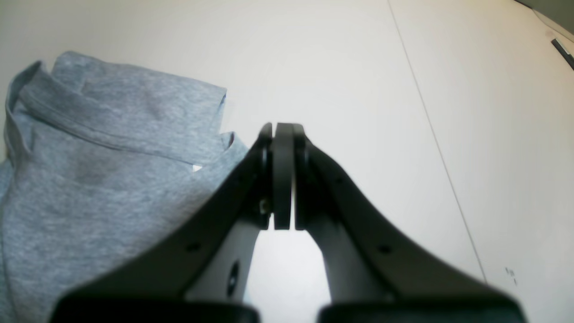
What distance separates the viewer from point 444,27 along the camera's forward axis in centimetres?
45.4

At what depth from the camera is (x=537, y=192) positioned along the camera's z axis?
31.0cm

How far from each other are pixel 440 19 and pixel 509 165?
314 mm

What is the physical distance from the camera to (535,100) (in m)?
0.41

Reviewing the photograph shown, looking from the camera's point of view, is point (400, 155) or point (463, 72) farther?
point (463, 72)

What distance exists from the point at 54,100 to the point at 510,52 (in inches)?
28.01

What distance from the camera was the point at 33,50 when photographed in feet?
0.82

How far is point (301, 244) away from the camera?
0.22 m

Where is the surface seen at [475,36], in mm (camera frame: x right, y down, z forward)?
(360, -240, 467)

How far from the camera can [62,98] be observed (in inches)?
9.15

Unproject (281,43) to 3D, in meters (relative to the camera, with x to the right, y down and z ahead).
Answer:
(-0.008, -0.160, 0.332)

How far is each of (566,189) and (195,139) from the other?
0.48 m

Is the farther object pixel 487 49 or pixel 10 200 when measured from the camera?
pixel 487 49

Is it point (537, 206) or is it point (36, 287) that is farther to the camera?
point (537, 206)

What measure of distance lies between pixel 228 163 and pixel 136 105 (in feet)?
0.37

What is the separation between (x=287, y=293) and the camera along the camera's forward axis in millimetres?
196

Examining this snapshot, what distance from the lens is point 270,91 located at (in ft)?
0.95
